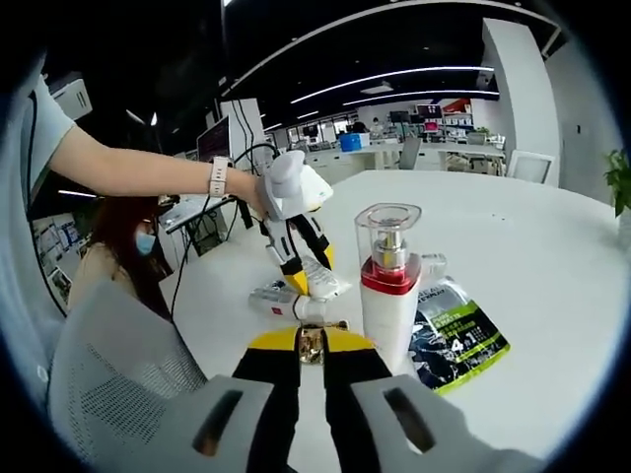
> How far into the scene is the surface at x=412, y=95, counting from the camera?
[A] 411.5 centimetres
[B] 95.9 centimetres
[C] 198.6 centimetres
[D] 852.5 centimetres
[A] 411.5 centimetres
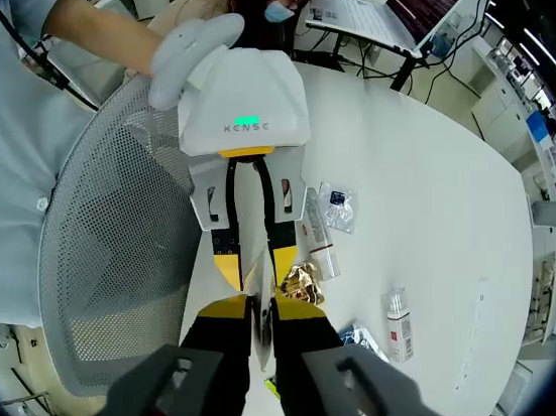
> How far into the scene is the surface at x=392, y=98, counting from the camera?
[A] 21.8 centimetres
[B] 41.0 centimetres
[B] 41.0 centimetres
